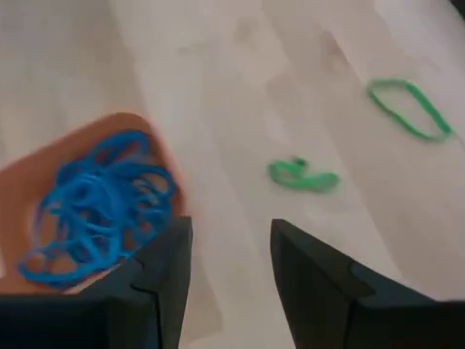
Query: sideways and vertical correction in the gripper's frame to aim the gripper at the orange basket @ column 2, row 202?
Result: Left by 172 mm / down by 50 mm
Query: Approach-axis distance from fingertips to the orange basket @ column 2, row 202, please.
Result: 129 mm
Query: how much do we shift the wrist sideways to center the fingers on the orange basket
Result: Left by 172 mm
